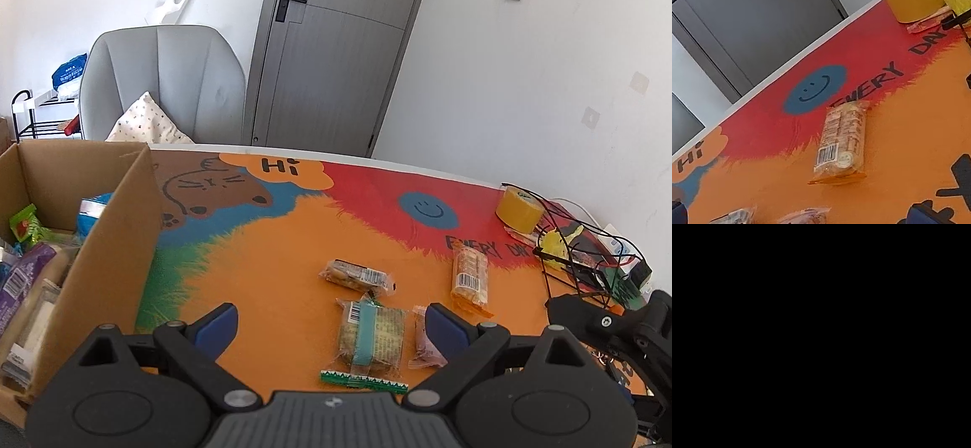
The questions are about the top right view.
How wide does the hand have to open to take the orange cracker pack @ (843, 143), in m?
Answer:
about 0.040 m
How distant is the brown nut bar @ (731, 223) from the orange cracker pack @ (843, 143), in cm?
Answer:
about 12.5 cm
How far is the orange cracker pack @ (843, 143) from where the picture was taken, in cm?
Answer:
about 29.2 cm
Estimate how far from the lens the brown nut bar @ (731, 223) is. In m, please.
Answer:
about 0.305 m
